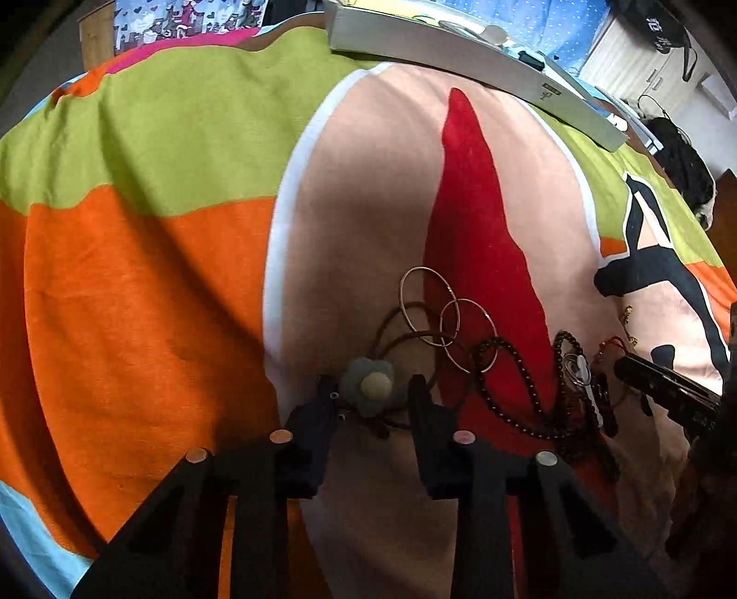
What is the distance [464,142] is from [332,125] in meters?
0.090

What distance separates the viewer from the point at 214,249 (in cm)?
11.9

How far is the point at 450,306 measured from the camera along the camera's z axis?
0.152 meters

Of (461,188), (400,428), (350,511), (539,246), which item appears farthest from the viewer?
(539,246)

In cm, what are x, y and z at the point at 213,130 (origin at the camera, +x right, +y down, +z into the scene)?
(-8.8, -10.2, 11.8)

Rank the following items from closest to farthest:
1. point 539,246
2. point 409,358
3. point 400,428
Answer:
point 400,428
point 409,358
point 539,246

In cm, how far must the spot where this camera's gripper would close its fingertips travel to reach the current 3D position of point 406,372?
1.9

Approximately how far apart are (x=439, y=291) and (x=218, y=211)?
0.123 meters

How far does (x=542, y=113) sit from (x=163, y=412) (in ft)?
1.089

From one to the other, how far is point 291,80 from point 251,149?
63 millimetres

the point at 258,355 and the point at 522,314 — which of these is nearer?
the point at 258,355

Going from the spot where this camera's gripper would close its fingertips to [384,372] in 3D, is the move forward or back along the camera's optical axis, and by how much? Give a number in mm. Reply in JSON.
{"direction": "back", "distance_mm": 21}

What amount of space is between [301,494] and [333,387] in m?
0.045

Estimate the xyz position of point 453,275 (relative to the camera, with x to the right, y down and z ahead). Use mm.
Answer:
(47, -20, 155)

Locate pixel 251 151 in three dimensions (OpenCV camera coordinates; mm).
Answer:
(-60, -80, 117)

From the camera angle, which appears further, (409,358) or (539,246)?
(539,246)

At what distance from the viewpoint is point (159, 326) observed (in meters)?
0.081

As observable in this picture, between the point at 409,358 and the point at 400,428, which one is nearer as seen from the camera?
the point at 400,428

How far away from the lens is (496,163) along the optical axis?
0.169 m

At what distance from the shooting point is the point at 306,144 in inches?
4.72

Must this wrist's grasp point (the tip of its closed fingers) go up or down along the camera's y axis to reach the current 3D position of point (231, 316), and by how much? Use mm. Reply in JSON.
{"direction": "up", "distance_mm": 32}

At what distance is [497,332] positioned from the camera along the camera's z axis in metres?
0.159

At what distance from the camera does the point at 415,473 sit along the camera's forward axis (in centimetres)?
10.1

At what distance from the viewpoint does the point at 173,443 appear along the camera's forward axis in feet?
0.224

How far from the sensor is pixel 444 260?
15.4 cm

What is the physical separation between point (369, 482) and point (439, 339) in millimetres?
80

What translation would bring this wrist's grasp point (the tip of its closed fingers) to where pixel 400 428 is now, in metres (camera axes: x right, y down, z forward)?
(0.013, 0.016, -0.017)
